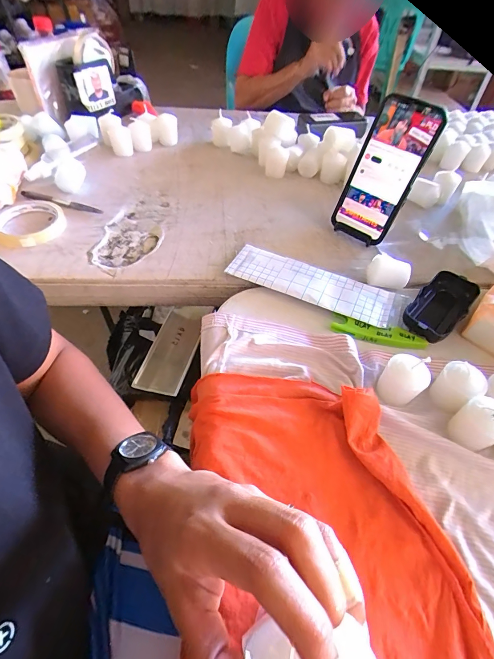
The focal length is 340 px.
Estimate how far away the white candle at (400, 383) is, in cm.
32.3
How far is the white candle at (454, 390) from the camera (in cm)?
32.8
